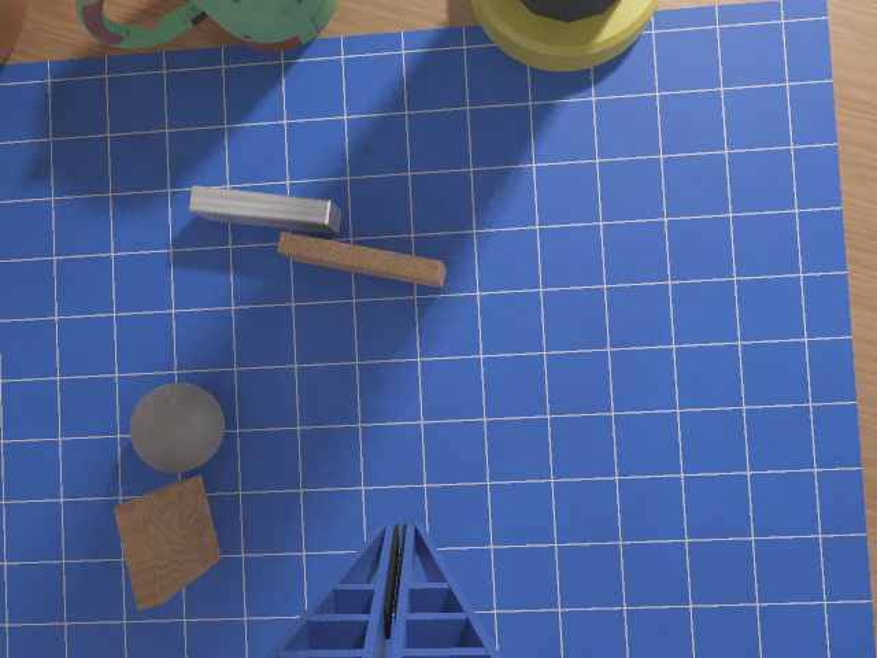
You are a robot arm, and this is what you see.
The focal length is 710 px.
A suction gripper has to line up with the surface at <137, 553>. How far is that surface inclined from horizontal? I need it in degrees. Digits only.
0
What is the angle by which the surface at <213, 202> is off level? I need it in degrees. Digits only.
0
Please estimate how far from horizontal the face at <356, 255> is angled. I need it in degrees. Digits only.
0
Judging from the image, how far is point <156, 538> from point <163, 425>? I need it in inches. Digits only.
1.8
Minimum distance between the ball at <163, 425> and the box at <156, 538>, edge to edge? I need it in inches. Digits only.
0.2
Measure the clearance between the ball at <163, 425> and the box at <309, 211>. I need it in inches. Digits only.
3.0
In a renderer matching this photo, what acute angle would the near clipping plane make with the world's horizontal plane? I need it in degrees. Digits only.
4
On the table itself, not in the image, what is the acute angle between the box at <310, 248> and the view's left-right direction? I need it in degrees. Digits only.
11
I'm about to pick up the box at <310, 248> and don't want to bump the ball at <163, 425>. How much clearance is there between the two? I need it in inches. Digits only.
2.8
